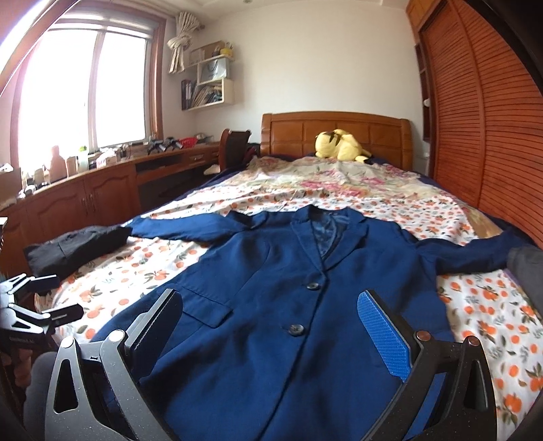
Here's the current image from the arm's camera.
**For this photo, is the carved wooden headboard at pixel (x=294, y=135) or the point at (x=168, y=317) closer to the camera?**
The point at (x=168, y=317)

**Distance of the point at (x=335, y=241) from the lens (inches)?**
Approximately 18.0 in

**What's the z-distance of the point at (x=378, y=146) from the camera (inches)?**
Approximately 59.7 in

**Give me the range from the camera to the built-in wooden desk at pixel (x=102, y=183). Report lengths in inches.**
Approximately 32.0 in

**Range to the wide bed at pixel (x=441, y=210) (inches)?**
Approximately 22.7 in

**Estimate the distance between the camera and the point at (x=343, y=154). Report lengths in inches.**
Approximately 57.2 in

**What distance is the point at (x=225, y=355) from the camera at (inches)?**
Approximately 7.6 in

